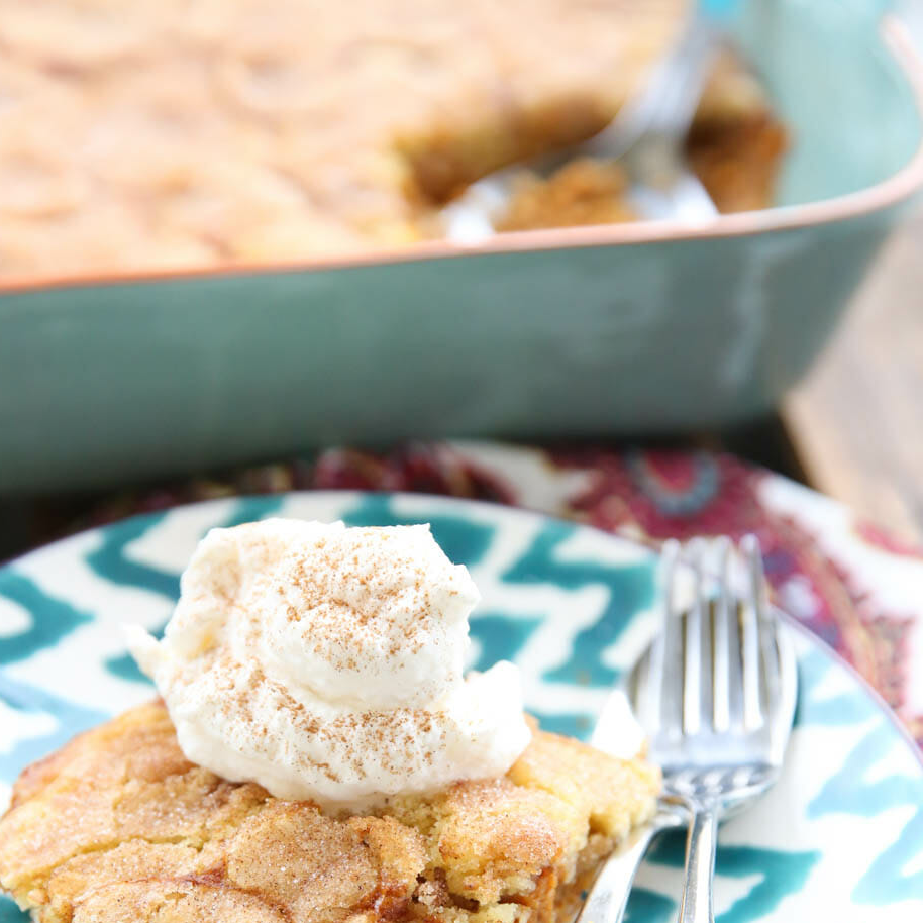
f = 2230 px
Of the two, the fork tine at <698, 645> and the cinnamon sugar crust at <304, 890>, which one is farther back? the fork tine
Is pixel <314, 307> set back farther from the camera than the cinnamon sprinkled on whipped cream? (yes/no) yes
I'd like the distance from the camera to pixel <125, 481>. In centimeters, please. about 55.8 cm
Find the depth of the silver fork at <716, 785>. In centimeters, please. about 44.9 cm
